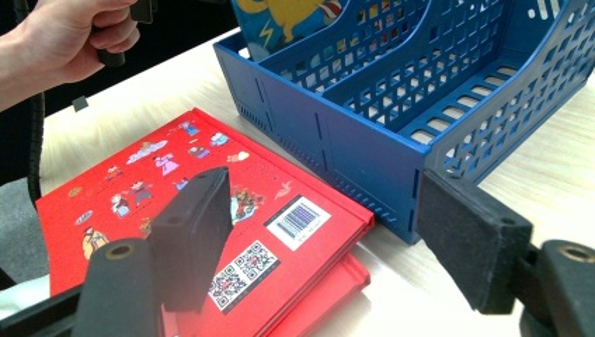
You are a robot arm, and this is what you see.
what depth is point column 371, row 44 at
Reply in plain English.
From the viewpoint of this photo, point column 371, row 44 is 32.7 cm away.
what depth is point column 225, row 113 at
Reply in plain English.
From the viewpoint of this photo, point column 225, row 113 is 38.2 cm away.
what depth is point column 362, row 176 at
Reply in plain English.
From the viewpoint of this photo, point column 362, row 176 is 21.3 cm away.
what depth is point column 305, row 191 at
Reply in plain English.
From the viewpoint of this photo, point column 305, row 191 is 21.7 cm away.
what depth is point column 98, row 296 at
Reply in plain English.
From the viewpoint of this photo, point column 98, row 296 is 5.3 cm away.
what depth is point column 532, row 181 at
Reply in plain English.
From the viewpoint of this photo, point column 532, row 181 is 22.8 cm away.
